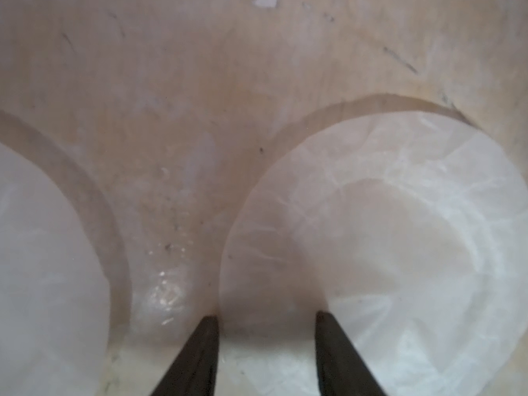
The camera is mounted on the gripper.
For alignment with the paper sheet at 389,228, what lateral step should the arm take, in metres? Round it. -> right 0.04 metres
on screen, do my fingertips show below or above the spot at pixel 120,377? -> above
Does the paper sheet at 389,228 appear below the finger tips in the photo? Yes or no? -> no
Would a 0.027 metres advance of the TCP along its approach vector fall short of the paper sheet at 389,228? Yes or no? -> no
